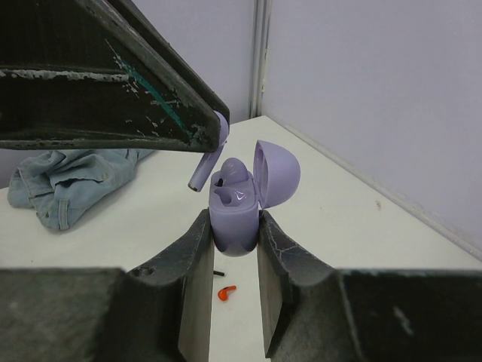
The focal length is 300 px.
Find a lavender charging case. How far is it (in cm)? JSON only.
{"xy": [238, 192], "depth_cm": 12.2}
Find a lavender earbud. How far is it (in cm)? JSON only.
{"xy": [205, 167], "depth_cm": 11.5}
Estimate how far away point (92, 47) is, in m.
0.088
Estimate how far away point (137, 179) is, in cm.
65.0
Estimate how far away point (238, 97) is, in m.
0.889
